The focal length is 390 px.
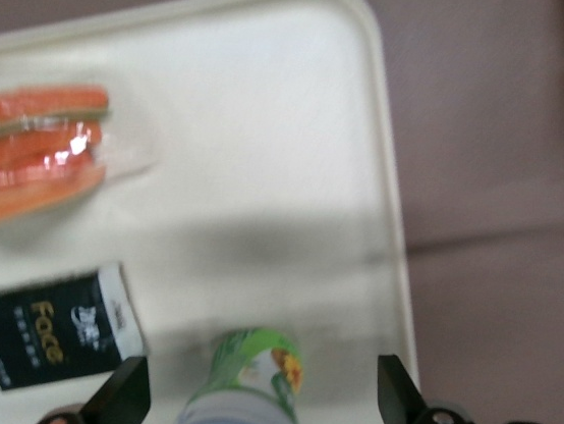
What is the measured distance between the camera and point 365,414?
0.22m

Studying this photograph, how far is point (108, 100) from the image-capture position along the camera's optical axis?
0.689ft

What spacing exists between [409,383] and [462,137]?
135mm

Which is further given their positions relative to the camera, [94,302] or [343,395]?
[343,395]

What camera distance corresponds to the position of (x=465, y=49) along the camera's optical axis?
0.19m

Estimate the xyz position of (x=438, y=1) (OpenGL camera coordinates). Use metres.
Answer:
(0.076, 0.103, -0.191)

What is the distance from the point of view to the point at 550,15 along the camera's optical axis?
18.5cm

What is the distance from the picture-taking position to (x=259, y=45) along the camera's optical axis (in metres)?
0.20

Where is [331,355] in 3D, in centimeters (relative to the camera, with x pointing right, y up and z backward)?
(2.8, -8.1, -21.8)

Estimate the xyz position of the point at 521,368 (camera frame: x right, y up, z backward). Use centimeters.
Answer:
(13.3, -8.7, -21.0)

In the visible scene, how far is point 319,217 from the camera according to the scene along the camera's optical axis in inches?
8.21

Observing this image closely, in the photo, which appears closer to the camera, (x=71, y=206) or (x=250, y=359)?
(x=250, y=359)

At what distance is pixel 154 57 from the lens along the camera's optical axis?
20.5cm

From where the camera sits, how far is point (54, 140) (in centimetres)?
18.3

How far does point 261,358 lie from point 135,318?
0.08 metres

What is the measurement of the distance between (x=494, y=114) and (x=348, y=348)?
0.474 ft

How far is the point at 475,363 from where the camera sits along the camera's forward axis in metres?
0.21

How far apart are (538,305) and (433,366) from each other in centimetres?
6.5

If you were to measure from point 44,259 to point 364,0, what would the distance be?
222 mm

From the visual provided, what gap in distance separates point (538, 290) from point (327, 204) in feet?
0.40
